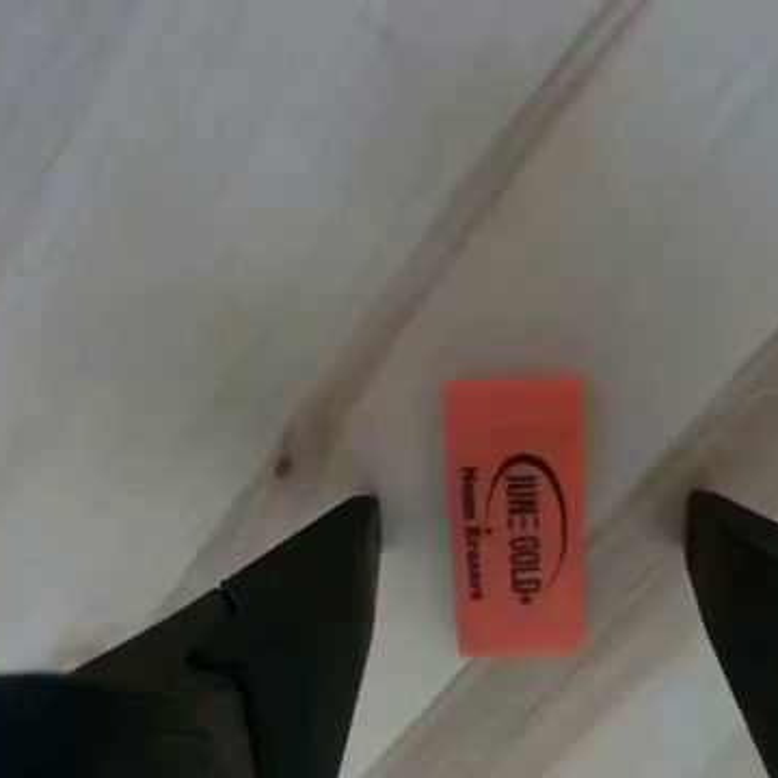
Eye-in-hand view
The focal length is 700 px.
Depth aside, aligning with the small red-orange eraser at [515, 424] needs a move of 0.3 cm left and 1.8 cm up.
